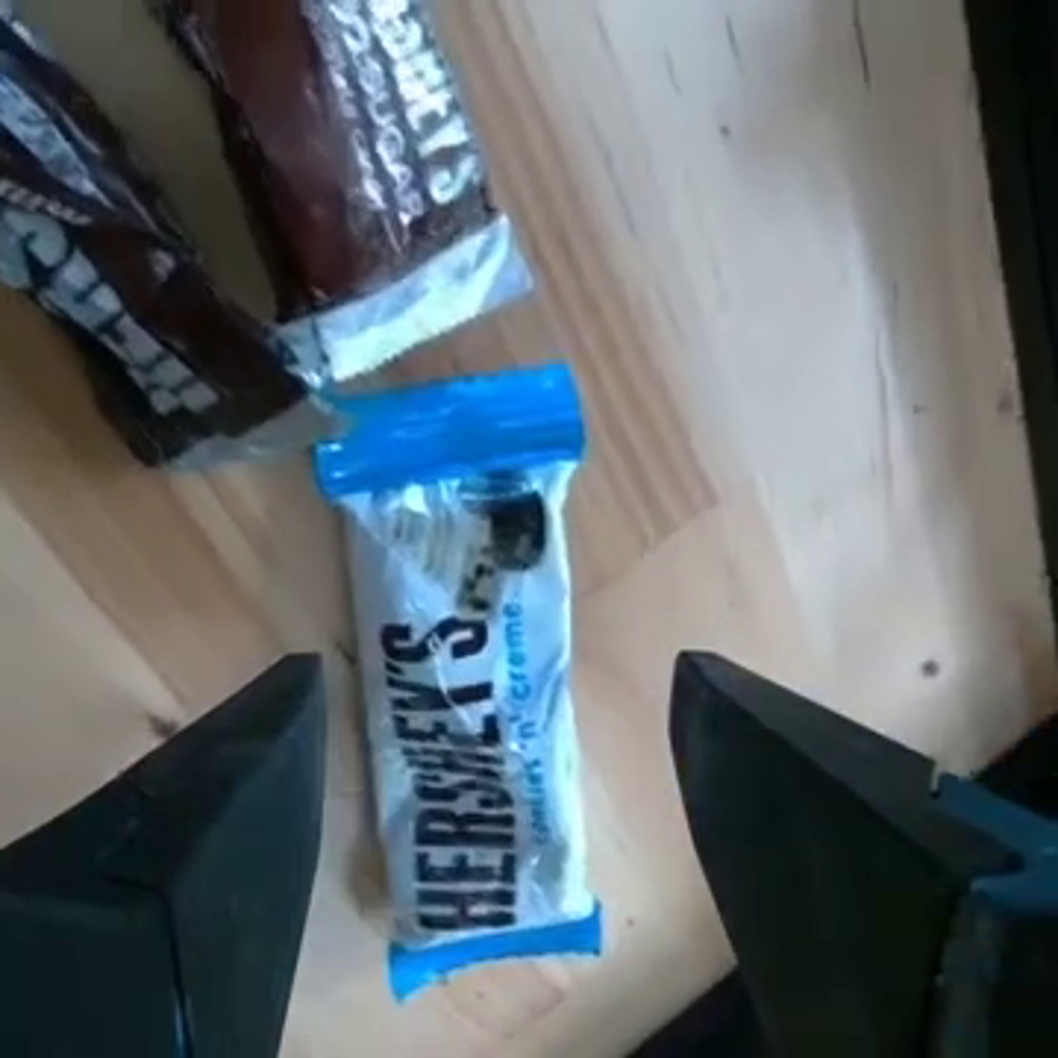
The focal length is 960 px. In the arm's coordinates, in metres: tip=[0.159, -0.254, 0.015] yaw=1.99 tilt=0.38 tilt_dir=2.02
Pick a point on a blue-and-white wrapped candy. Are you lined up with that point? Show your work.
Blue-and-white wrapped candy: pixel (459, 706)
Where the gripper would land: (472, 647)
Offset right in the picture ~ -0.001 m
Offset up in the picture ~ -0.009 m
Picture right, in the arm's axes = (cos(yaw), sin(yaw)) = (cos(1.99), sin(1.99)) = (-0.407, 0.913)
Picture up, in the arm's axes = (-sin(yaw), cos(yaw)) = (-0.913, -0.407)
Move = offset right * picture right + offset up * picture up = -0.001 * (-0.407, 0.913) + (-0.009) * (-0.913, -0.407) = (0.009, 0.003) m
Goal = tip + move = (0.159, -0.254) + (0.009, 0.003) = (0.168, -0.251) m
Distance to move = sqrt(0.009**2 + 0.003**2) = 0.009 m
Lined up (within 0.02 m)? 0.009 < 0.02, so yes
